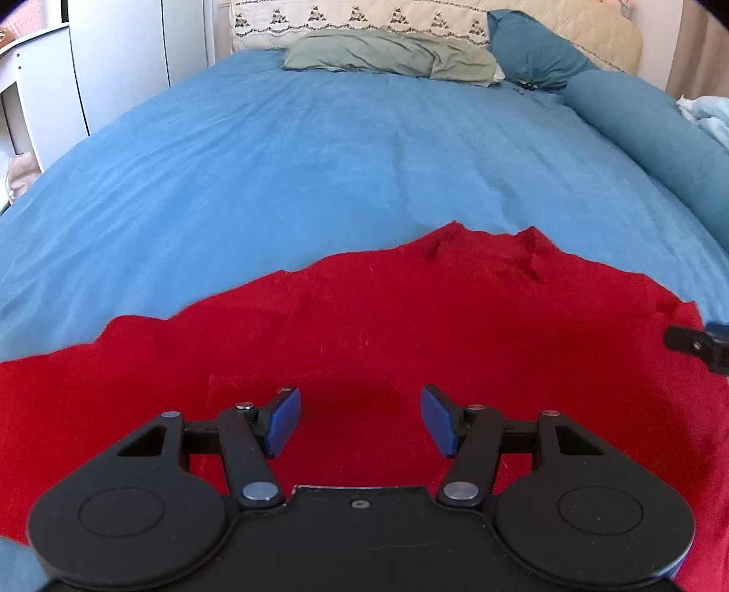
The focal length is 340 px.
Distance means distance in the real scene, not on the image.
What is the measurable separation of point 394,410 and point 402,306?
0.07 m

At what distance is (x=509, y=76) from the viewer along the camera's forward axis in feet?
2.85

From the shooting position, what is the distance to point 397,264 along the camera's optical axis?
0.23 metres

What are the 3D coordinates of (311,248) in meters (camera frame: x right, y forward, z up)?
(-0.036, 0.240, 0.049)

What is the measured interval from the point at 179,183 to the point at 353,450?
12.31 inches

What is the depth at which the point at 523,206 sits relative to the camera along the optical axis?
0.31m

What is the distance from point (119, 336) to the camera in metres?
0.17

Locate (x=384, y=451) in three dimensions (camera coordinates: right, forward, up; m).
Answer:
(0.011, 0.147, -0.063)

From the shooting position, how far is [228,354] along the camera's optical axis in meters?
0.17

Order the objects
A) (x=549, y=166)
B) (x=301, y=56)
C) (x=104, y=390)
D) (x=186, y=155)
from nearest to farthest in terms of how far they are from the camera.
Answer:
(x=104, y=390)
(x=186, y=155)
(x=549, y=166)
(x=301, y=56)

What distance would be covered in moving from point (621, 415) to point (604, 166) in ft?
1.67

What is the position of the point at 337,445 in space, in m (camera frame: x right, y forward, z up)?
(-0.011, 0.148, -0.060)

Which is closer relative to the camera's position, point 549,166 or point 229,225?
point 229,225

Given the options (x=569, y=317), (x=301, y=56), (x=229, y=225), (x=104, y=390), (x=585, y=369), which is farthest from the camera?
(x=301, y=56)

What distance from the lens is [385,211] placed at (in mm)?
278

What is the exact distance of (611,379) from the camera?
0.18 meters

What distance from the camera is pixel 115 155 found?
13.55 inches

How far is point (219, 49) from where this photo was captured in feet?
3.30

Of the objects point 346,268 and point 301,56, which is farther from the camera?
point 301,56

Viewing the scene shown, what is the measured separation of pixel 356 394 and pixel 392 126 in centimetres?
40.5

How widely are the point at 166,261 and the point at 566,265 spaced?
1.059 feet

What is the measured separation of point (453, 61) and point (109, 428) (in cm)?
104.0

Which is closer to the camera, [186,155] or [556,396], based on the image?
[556,396]
